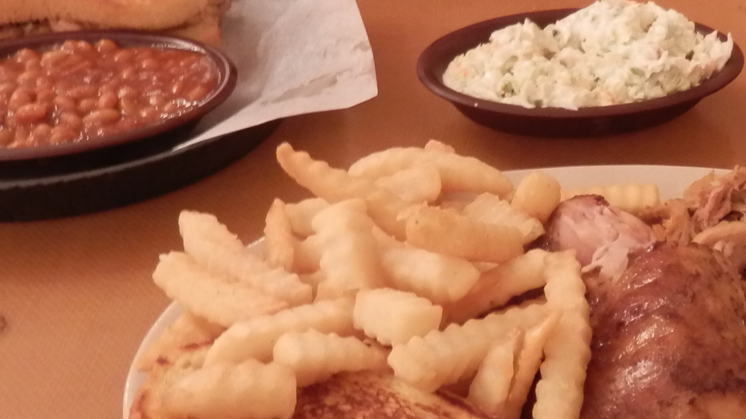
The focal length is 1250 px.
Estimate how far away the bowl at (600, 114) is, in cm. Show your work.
Edges: (416, 71), (741, 71)
True size ≈ 15.8 cm
Size in pixels = 741 − 416 = 325 px
Distance from the camera = focal length × true size ÷ size in pixels = 1250 × 15.8 ÷ 325 = 60.8 cm
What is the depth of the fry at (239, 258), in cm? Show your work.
Edges: (179, 214), (303, 303)
True size ≈ 5.4 cm
Size in pixels = √((303 − 179)² + (303 − 214)²) = 153 px
Distance from the camera = focal length × true size ÷ size in pixels = 1250 × 5.4 ÷ 153 = 44.1 cm
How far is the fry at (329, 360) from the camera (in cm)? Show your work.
Edges: (273, 348), (386, 360)
True size ≈ 3.4 cm
Size in pixels = √((386 − 273)² + (360 − 348)²) = 114 px
Distance from the camera = focal length × true size ÷ size in pixels = 1250 × 3.4 ÷ 114 = 37.3 cm
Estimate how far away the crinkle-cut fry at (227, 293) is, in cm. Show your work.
Edges: (160, 255), (278, 311)
True size ≈ 4.5 cm
Size in pixels = √((278 − 160)² + (311 − 255)²) = 131 px
Distance from the camera = focal length × true size ÷ size in pixels = 1250 × 4.5 ÷ 131 = 42.9 cm
